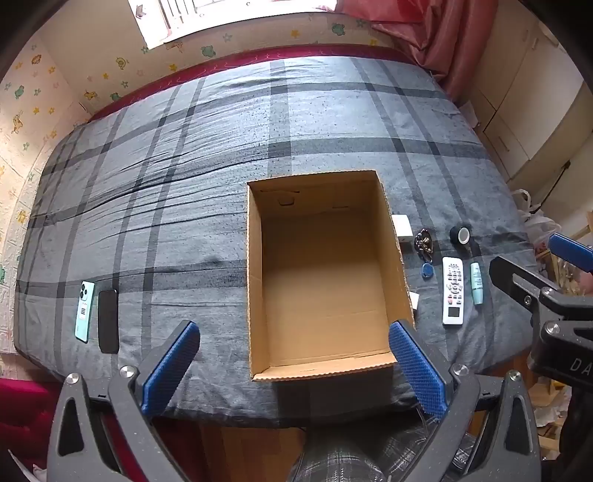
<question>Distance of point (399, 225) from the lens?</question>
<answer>About 16 inches.</answer>
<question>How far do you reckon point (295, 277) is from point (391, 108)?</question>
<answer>I'd say 24 inches.</answer>
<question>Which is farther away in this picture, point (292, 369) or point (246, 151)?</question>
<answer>Farther: point (246, 151)</answer>
